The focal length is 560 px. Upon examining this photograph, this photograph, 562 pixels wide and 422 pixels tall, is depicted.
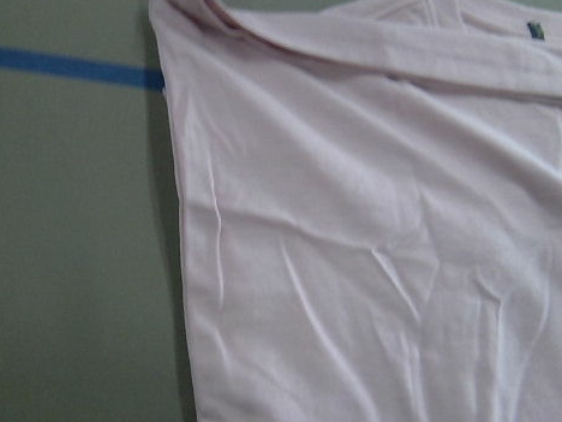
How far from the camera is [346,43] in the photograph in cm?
27.8

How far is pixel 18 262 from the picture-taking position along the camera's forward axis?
20.1 centimetres

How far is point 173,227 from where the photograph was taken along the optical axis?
223 millimetres

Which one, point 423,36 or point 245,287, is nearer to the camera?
point 245,287

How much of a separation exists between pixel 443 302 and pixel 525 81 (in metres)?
0.135

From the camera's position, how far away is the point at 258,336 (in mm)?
218

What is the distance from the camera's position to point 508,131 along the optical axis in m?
0.292

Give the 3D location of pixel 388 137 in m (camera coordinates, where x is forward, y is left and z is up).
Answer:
(0.268, -0.050, 0.034)

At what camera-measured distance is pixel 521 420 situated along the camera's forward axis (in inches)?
9.56

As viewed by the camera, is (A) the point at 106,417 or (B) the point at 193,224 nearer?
(A) the point at 106,417

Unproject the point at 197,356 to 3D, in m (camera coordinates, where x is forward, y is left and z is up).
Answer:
(0.209, 0.032, -0.055)

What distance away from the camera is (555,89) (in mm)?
311

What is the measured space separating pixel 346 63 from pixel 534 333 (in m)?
0.153

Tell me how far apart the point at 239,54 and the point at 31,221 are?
0.386 feet

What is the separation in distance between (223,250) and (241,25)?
0.105 m

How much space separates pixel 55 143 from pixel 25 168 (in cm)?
1.6

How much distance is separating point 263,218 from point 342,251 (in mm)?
37

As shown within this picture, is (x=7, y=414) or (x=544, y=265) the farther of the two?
(x=544, y=265)

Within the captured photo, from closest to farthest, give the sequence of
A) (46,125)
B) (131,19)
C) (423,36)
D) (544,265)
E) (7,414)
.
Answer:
(7,414), (46,125), (131,19), (544,265), (423,36)

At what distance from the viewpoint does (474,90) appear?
0.294m

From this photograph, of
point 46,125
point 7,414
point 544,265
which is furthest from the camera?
point 544,265

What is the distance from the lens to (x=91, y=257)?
20.9cm

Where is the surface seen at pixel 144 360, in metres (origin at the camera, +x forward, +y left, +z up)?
(0.203, 0.051, -0.055)
